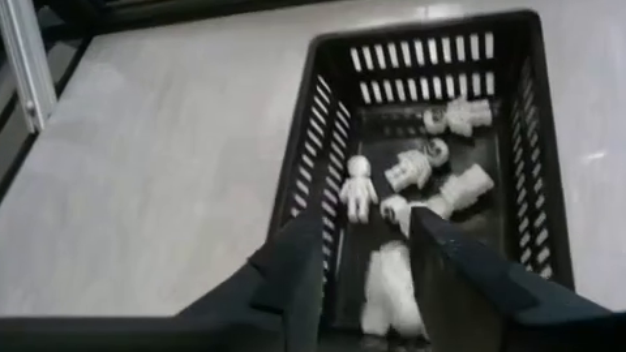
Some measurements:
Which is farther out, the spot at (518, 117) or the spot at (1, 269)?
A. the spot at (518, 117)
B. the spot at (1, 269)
B
